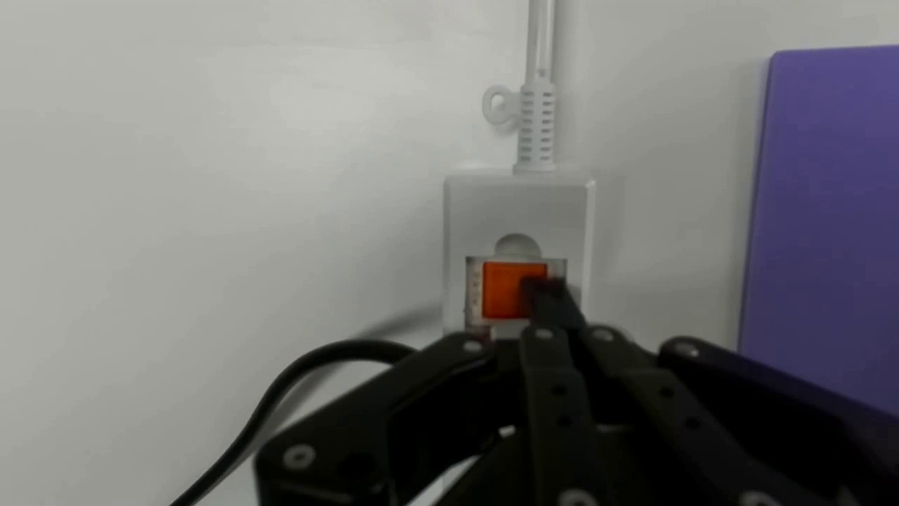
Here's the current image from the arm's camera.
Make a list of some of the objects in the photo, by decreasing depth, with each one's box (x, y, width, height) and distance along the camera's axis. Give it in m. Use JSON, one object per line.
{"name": "black cable", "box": [171, 339, 245, 167], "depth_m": 0.216}
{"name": "purple box", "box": [740, 46, 159, 369], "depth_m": 0.195}

